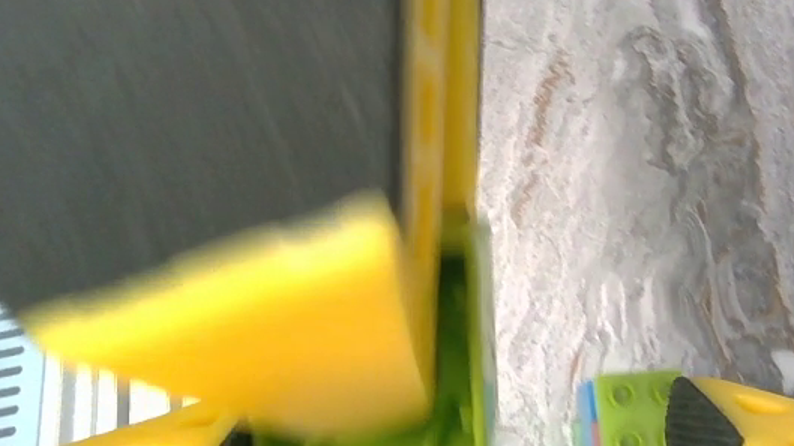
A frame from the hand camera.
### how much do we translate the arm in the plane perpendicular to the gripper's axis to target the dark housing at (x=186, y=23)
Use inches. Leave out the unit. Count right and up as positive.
-0.9, 2.5

